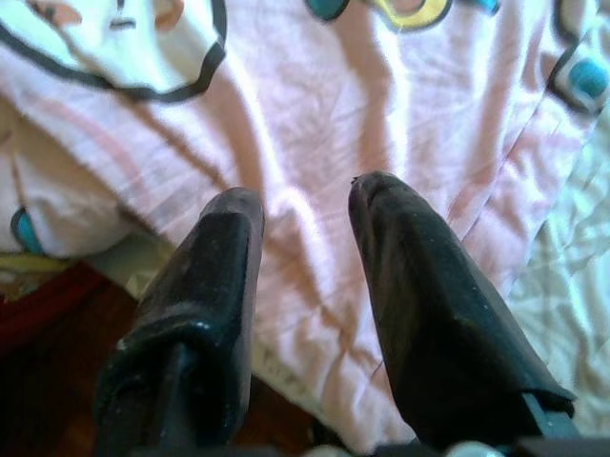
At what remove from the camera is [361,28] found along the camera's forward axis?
0.257 metres

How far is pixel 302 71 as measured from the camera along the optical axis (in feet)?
0.848

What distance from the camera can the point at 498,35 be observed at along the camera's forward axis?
10.54 inches

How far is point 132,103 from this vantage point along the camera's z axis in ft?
0.768

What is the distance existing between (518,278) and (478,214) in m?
0.054

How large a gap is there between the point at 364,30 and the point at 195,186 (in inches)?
6.11

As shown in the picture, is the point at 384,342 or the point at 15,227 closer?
the point at 384,342

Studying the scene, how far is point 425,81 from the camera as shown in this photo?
260 millimetres

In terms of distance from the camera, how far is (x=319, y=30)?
0.861 ft

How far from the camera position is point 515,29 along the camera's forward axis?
269 millimetres

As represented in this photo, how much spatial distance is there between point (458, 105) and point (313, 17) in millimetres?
119

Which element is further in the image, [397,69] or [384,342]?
[397,69]

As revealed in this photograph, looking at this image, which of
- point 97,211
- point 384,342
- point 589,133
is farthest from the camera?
point 589,133

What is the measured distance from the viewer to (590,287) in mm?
260

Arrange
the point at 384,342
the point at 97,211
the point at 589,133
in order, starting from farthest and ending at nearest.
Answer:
the point at 589,133
the point at 97,211
the point at 384,342

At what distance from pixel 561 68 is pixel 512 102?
0.168 ft

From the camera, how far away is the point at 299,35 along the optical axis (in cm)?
26.1

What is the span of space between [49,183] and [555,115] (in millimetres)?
345

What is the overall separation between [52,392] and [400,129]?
3.057 feet

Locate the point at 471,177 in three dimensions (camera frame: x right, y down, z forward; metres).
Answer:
(0.115, -0.033, 0.256)

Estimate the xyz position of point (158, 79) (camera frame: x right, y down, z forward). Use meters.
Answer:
(-0.090, -0.093, 0.239)

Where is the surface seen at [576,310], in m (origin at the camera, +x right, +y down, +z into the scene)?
(0.187, 0.058, 0.255)
